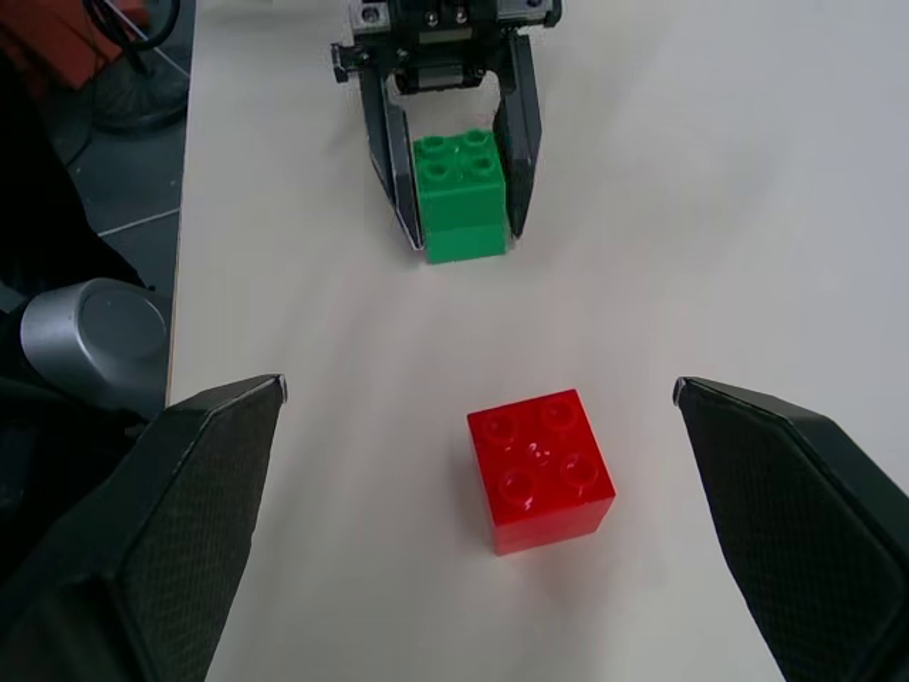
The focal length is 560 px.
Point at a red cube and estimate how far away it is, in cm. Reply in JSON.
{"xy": [550, 493], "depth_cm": 12.9}
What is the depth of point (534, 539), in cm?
14.8
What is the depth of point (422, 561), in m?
0.162
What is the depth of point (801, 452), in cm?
6.8
